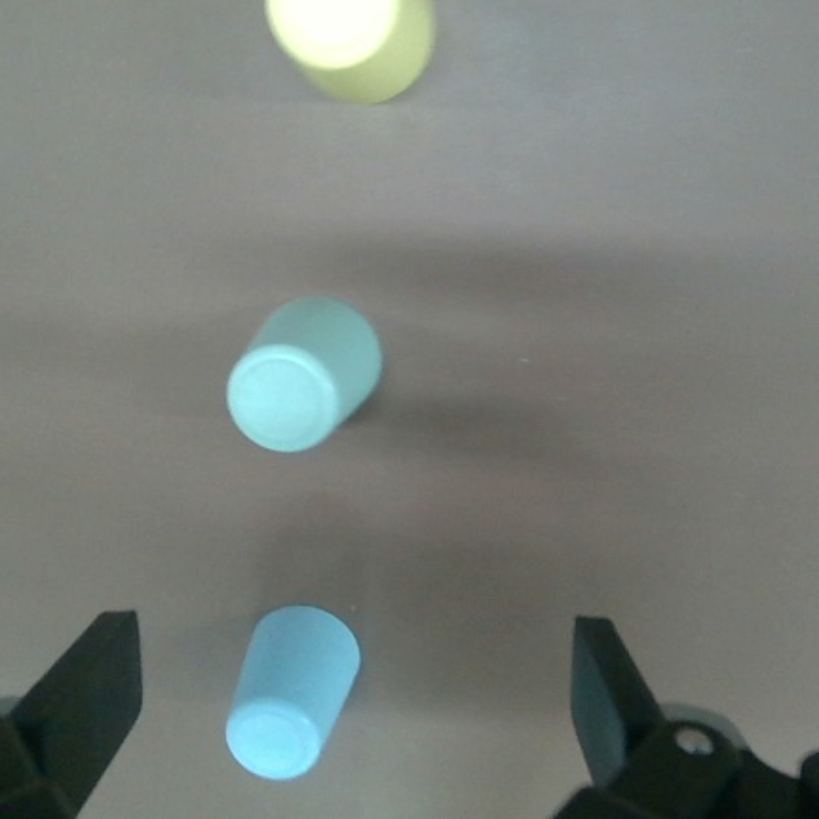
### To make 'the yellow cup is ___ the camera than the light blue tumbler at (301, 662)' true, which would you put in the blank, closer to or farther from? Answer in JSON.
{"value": "closer to"}

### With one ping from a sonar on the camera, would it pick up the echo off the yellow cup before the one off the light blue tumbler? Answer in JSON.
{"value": "yes"}

